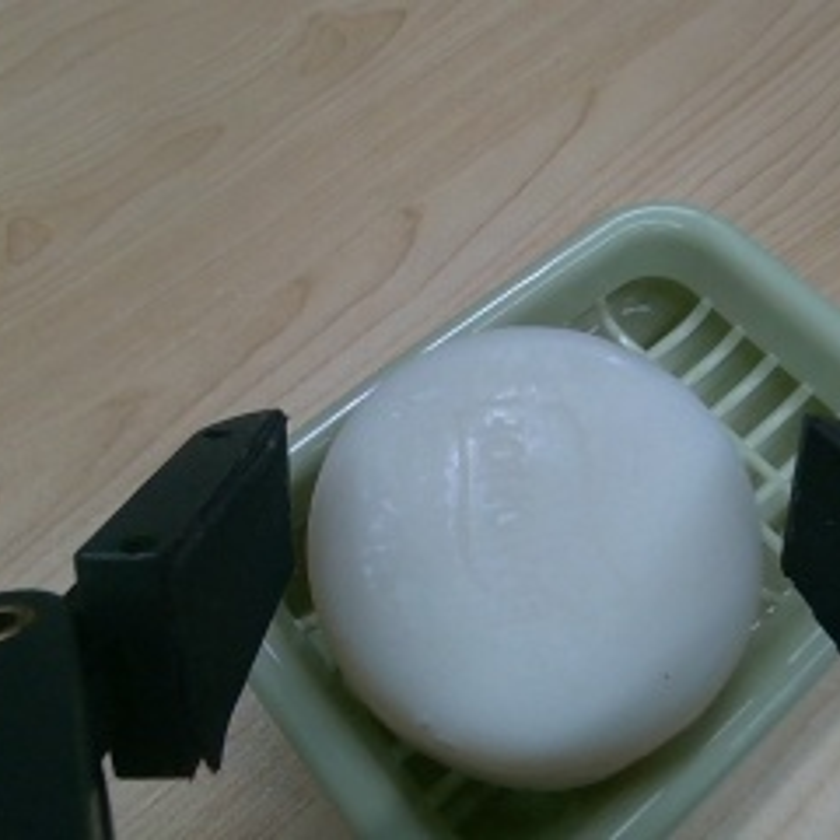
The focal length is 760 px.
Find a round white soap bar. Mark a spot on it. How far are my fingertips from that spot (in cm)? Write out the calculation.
Where the fingertips would meet: pixel (534, 464), depth ≈ 11.2 cm
Round white soap bar: pixel (533, 537), depth ≈ 10.1 cm
Forward = object depth - fingertip depth = 10.1 - 11.2 = -1.1 cm
Right of the fingertips ≈ -0.1 cm
Down from the fingertips ≈ 0.9 cm
Straight-line distance = √(forward² + right² + down²) = √((-1.1)² + (-0.1)² + 0.9²) = 1.4 cm
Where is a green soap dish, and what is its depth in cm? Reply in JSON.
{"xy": [659, 281], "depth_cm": 15.4}
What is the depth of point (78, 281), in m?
0.183
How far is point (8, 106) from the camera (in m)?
0.209
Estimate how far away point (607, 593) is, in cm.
9.8
